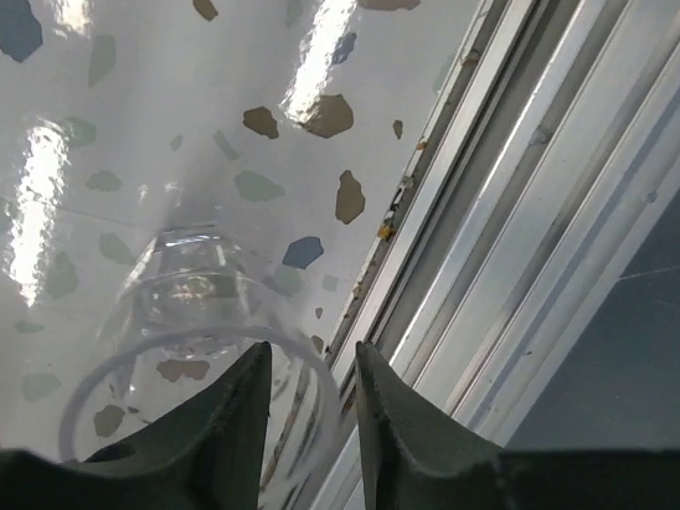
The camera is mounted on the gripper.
camera depth of point (197,206) (centimeters): 16
camera depth of point (663,199) (centimeters): 21
camera depth of point (658,380) (centimeters): 26
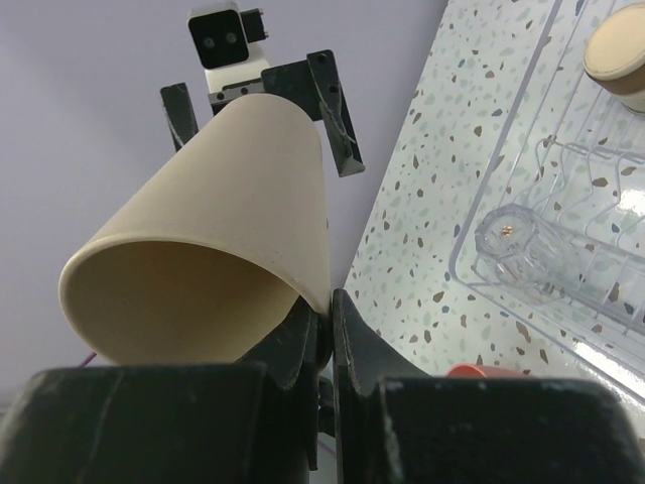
camera depth of point (371,256) (centimeters): 82
camera depth of point (218,333) (centimeters): 17
camera depth of point (127,182) (centimeters): 69
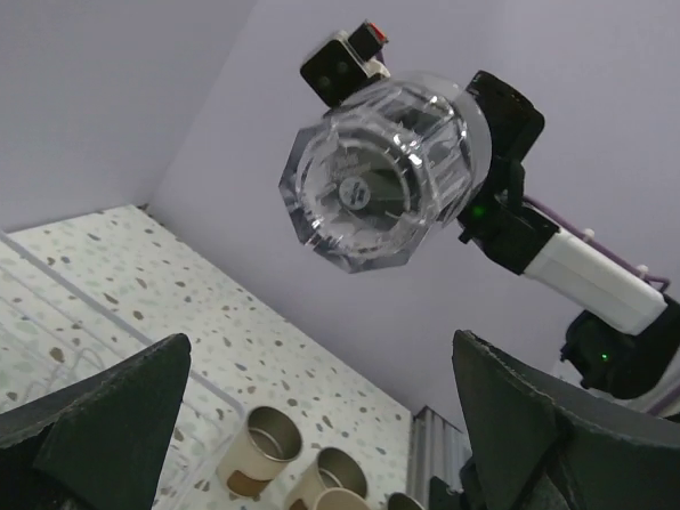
camera depth of point (129,171) (centimeters): 82
camera depth of point (276,9) (centimeters): 81
camera depth of point (676,14) (centimeters): 67
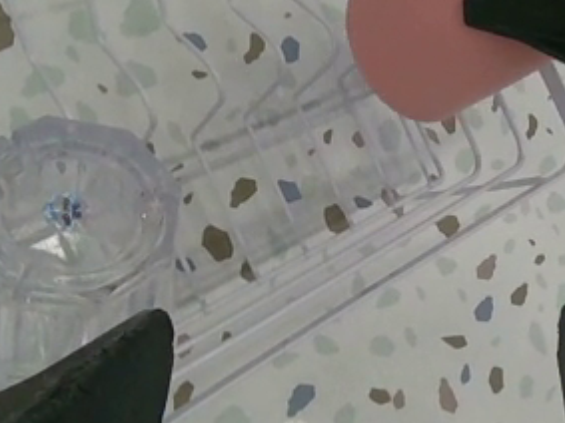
camera depth of point (84,154) (centimeters): 26
camera depth of point (148,392) (centimeters): 14
camera depth of point (526,216) (centimeters): 50
